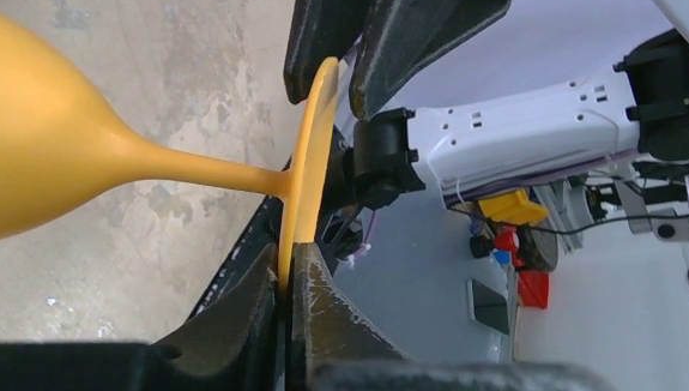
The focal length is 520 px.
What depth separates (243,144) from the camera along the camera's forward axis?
1.780ft

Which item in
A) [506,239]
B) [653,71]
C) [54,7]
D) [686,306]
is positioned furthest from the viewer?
[686,306]

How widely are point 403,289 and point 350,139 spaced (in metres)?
0.216

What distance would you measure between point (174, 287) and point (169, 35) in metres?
0.244

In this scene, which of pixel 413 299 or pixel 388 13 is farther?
pixel 413 299

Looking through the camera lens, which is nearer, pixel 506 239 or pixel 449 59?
pixel 449 59

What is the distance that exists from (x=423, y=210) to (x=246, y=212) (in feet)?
1.215

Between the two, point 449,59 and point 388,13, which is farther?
point 449,59

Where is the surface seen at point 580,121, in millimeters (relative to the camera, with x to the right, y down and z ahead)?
(198, -63, 438)

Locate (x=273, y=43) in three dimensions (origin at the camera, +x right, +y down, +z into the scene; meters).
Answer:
(-0.089, -0.189, 0.628)

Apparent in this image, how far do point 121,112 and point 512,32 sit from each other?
525mm

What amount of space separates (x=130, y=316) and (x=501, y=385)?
410 mm

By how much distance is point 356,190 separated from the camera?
53.4 centimetres

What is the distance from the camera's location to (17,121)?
0.112 m

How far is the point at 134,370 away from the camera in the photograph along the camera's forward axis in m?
0.034

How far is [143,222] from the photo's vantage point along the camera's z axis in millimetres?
422

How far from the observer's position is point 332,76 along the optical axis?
15.0cm

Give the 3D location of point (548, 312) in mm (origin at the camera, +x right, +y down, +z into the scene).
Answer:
(1162, 665, 3035)

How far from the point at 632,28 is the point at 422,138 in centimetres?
36.1

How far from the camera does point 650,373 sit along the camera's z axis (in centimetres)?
248.3

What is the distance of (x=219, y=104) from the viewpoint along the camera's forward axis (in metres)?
0.527

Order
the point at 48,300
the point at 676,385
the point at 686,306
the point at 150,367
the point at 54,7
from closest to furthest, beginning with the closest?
the point at 150,367
the point at 48,300
the point at 54,7
the point at 676,385
the point at 686,306

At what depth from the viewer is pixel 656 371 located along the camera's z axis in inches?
97.68
